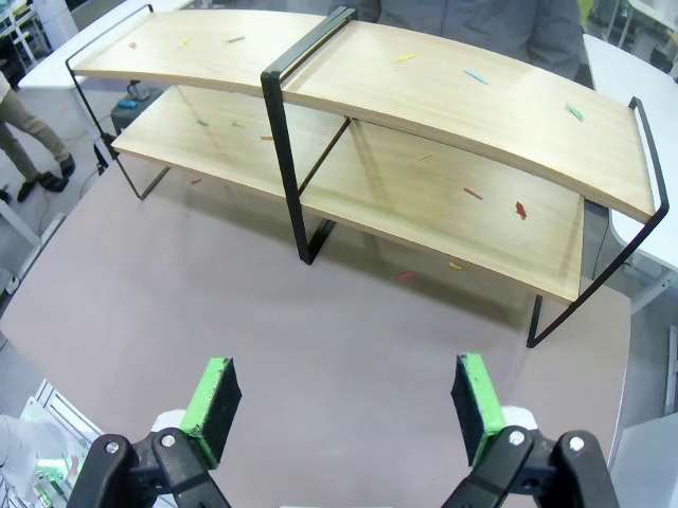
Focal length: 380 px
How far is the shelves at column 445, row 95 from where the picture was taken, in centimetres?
34.9
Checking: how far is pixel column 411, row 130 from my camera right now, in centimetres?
33.4
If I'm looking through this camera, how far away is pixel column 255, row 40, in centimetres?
42.8
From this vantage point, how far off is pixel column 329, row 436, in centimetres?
50.6
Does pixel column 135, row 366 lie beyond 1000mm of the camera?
no
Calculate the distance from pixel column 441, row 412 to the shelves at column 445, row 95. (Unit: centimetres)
42.1
